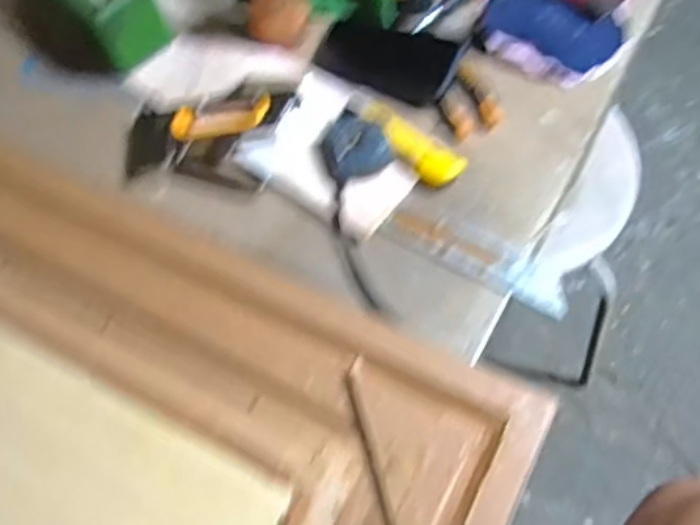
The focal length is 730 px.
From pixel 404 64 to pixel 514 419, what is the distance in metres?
0.466

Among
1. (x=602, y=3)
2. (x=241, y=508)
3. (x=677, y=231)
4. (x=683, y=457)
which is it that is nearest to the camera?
(x=241, y=508)

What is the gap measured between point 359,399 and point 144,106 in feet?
1.377

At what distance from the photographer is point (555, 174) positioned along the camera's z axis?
74.1 centimetres

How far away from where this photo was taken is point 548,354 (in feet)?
4.990

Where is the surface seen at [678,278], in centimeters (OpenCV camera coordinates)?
(69.1, 3.2, 151.0)

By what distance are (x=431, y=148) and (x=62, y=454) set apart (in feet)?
1.422

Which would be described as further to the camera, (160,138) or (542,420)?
(160,138)

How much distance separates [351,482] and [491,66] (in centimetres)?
45.7

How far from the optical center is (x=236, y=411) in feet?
2.047

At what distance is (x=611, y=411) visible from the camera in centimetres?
143.2

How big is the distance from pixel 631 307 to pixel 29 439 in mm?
1220

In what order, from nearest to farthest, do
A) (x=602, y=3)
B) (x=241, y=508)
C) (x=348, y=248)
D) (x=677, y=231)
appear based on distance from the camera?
(x=241, y=508) → (x=348, y=248) → (x=602, y=3) → (x=677, y=231)

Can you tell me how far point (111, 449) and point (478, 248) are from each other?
368mm

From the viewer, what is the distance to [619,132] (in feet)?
3.663

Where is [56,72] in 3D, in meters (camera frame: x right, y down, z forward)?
(-0.341, -0.223, 0.861)

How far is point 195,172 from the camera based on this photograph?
0.779m

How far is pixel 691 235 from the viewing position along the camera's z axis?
1.548 m

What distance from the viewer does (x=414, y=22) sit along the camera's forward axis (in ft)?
2.696

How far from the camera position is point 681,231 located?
5.087 ft

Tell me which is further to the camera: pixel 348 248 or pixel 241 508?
pixel 348 248

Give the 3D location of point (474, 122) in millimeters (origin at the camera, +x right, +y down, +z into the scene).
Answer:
(132, -148, 761)

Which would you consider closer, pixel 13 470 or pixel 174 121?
pixel 13 470
